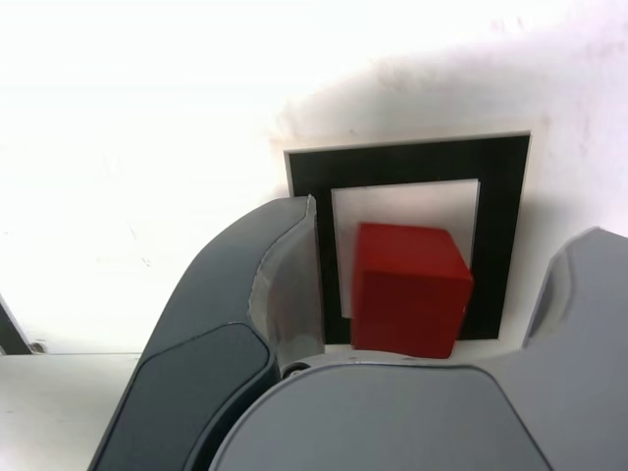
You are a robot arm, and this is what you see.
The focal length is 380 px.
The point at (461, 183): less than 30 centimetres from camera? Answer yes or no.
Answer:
Yes
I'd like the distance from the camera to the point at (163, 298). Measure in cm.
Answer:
20.0 centimetres
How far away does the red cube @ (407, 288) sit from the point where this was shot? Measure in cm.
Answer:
14.0 centimetres
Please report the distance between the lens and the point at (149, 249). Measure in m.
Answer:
0.187 metres
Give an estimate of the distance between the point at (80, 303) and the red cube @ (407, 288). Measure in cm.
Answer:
17.4 centimetres
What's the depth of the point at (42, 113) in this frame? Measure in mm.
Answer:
159 millimetres
